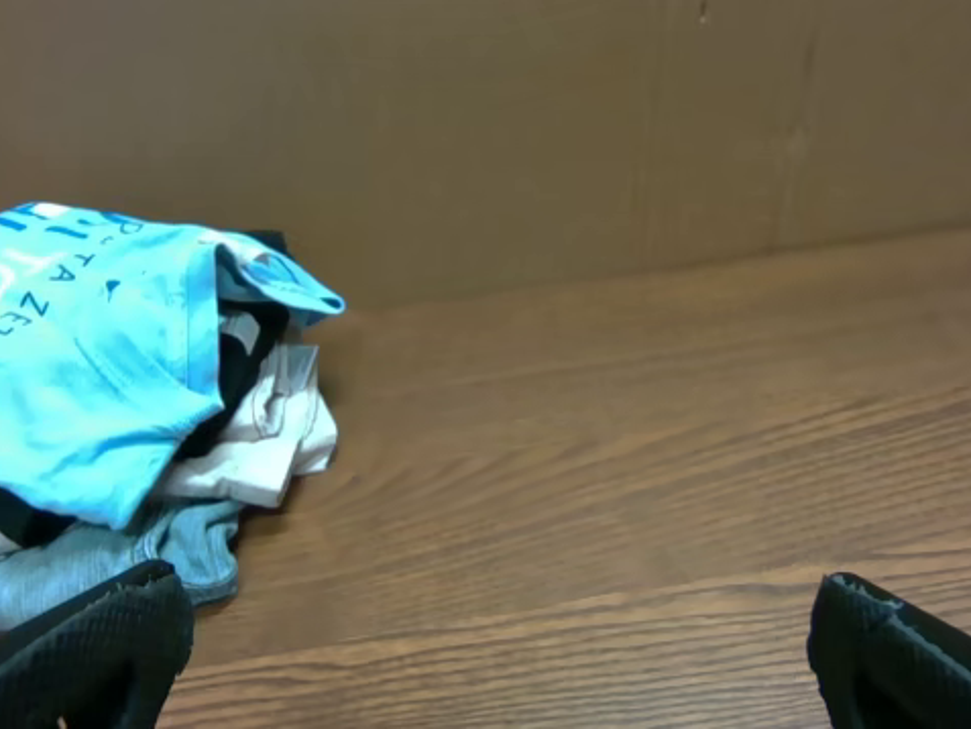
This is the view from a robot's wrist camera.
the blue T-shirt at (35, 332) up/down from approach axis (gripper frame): down by 3 inches
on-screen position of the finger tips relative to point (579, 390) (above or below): below
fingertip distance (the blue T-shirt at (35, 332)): 14 inches
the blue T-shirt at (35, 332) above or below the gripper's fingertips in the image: above
